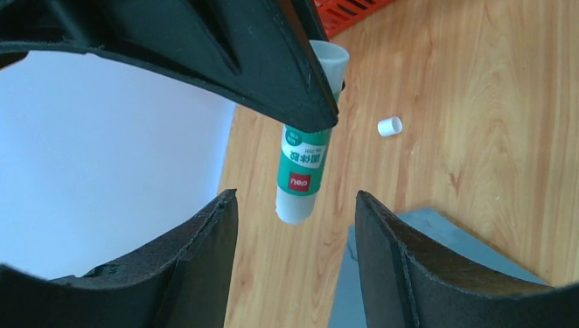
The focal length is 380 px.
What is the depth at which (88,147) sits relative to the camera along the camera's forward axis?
656mm

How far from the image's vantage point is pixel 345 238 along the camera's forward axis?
0.465 metres

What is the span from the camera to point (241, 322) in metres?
0.595

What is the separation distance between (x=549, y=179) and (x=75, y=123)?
2.209ft

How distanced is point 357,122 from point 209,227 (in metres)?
0.412

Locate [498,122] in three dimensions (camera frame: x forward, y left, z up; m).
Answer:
(0.346, -0.195, 0.039)

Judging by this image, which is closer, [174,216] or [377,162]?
[377,162]

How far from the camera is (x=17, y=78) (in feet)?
1.951

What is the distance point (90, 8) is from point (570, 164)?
0.339 metres

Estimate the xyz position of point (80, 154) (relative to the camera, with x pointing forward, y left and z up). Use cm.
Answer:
(64.7, 35.5, 1.7)

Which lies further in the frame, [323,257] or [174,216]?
[174,216]

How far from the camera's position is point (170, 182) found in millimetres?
739

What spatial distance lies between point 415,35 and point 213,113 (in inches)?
18.35

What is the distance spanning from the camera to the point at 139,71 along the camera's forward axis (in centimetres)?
70.5

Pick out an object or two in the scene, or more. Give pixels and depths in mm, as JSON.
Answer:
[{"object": "small white cap", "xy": [389, 126], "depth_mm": 429}]

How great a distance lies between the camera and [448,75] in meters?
0.400

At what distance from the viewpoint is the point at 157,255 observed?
3.34 inches

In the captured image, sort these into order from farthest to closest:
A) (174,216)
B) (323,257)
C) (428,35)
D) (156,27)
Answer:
1. (174,216)
2. (323,257)
3. (428,35)
4. (156,27)
